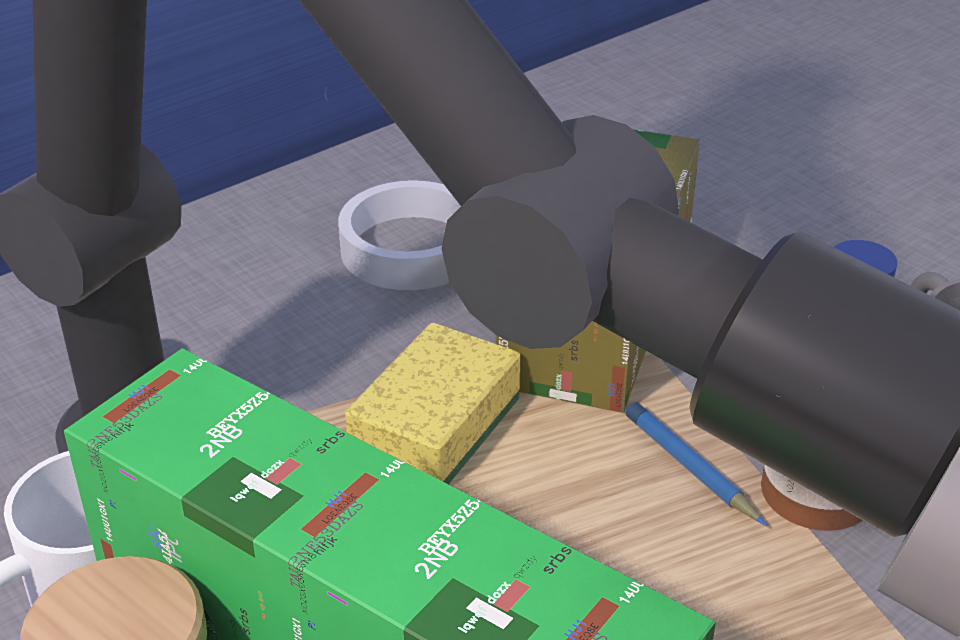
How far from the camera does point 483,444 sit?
74.5cm

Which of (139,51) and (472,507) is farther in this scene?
(139,51)

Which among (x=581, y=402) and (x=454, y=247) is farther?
(x=581, y=402)

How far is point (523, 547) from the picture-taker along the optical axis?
455mm

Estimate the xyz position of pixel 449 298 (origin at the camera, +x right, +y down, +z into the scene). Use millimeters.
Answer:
(-19, -13, 852)

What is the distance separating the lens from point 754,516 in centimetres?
69.2

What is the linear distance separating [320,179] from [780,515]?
42.5 cm

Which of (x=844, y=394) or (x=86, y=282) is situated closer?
(x=844, y=394)

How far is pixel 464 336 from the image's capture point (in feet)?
2.510

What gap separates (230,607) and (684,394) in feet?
1.166

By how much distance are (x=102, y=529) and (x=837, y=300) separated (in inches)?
11.43

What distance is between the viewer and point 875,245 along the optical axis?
2.080ft

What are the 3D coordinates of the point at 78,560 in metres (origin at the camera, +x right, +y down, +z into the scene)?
(-0.170, 0.102, 0.579)

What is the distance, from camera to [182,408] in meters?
0.512

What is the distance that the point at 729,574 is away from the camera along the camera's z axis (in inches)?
26.35

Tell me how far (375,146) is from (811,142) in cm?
31.9

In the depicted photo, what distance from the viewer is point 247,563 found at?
0.469m
